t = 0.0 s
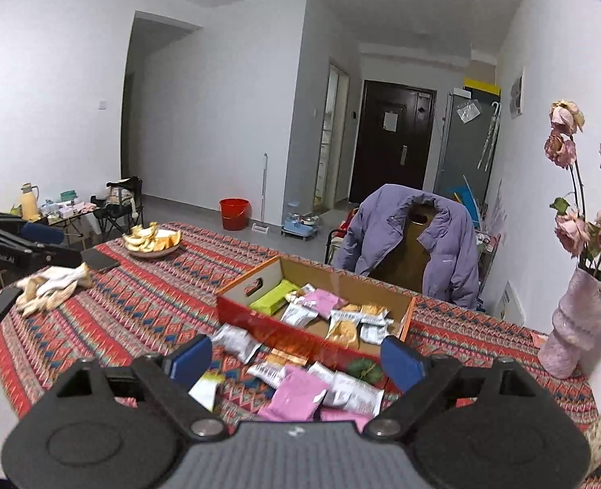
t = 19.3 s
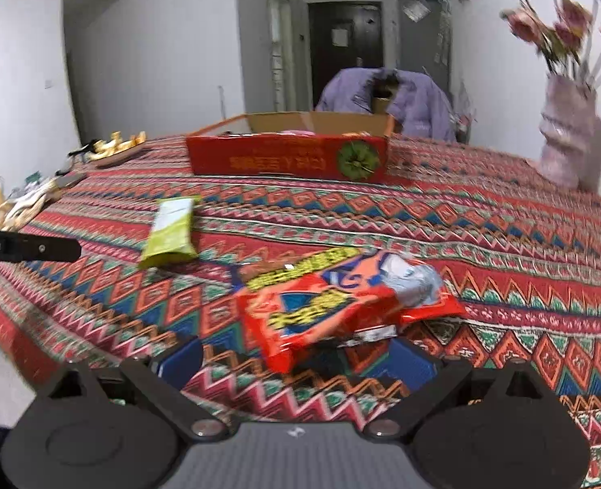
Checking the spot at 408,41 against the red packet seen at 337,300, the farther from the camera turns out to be the spot at 408,41.
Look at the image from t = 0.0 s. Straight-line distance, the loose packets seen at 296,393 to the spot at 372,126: 4.81 m.
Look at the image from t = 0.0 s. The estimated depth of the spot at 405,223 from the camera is 1.29 m.
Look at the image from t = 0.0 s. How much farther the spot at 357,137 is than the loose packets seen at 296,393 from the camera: 4.31 m.
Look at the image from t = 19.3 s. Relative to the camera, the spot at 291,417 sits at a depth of 0.14 m.
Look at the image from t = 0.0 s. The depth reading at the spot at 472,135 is 2.46 m.
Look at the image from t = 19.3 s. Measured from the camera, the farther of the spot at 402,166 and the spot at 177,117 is the spot at 177,117.
